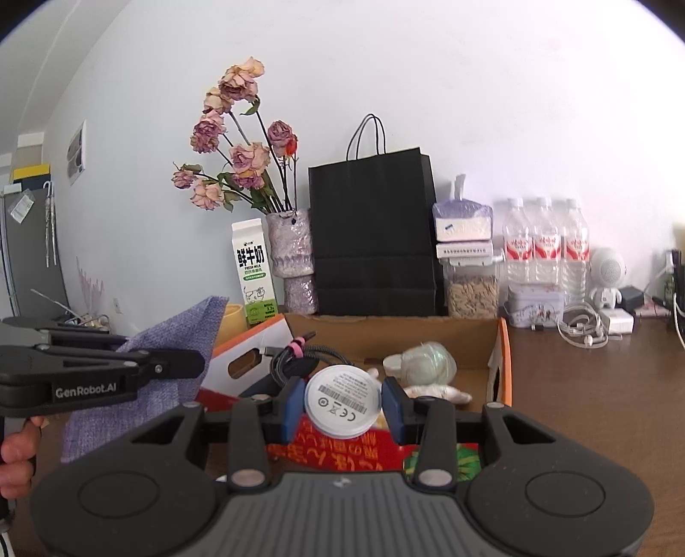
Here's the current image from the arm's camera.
3D distance between pixel (332,91) and pixel (163,145) = 71.9 cm
pixel (530,407) depth = 29.3 cm
the red packet at (343,450) depth = 22.5 cm
